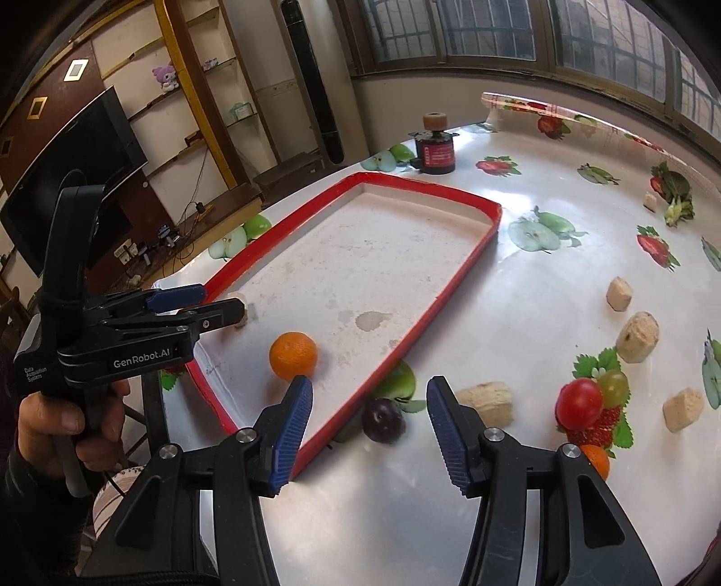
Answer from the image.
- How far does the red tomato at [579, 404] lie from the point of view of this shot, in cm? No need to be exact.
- Roughly 12 cm.
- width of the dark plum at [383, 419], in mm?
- Maybe 25 mm.
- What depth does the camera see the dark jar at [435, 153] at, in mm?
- About 338 mm from the camera.
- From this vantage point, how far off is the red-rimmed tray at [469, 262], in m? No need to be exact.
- Close to 0.20 m.
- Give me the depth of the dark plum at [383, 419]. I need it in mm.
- Somewhere near 149 mm.
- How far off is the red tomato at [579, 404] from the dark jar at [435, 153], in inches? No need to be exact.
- The distance is about 14 in.
